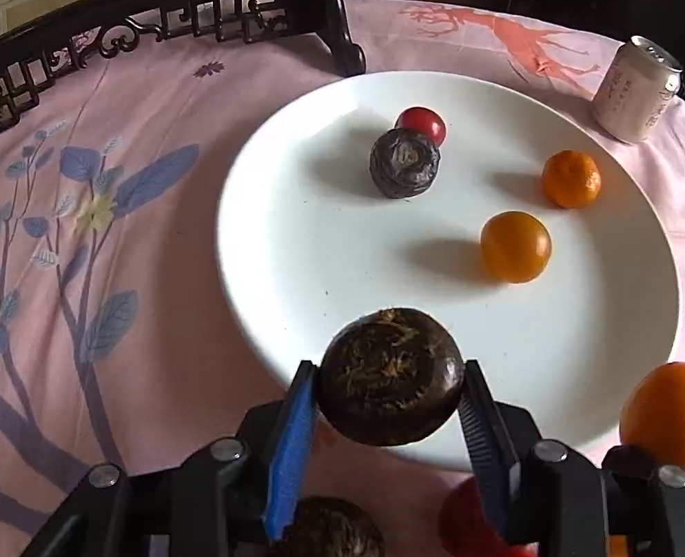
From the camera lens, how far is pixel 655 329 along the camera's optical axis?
17.7 cm

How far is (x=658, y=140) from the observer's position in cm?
31.6

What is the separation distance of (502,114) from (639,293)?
0.510 ft

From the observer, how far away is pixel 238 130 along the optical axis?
0.27 metres

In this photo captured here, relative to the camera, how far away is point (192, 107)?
0.949 feet

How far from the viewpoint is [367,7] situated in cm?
40.8

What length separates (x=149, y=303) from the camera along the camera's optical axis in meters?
0.20

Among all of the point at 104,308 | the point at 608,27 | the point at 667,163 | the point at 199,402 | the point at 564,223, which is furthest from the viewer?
the point at 608,27

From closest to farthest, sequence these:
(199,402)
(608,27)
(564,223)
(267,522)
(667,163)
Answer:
(267,522) → (199,402) → (564,223) → (667,163) → (608,27)

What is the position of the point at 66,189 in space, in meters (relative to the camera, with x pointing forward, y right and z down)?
(0.238, -0.188, -0.057)

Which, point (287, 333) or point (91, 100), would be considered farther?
point (91, 100)

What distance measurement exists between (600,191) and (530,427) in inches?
8.59

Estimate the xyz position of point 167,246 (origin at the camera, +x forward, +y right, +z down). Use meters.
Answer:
(0.213, -0.094, -0.016)

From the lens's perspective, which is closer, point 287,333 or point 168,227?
point 287,333

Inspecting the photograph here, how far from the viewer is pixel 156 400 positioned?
0.17 meters

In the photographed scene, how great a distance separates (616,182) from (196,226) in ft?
0.86

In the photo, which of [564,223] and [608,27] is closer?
[564,223]

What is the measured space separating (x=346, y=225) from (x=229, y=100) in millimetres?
151

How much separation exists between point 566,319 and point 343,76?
25.1 cm

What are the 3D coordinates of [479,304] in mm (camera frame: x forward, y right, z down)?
(208, 69, 13)

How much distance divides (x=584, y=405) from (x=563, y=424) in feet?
0.06

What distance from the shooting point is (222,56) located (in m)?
0.33

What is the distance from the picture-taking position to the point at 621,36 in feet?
5.13
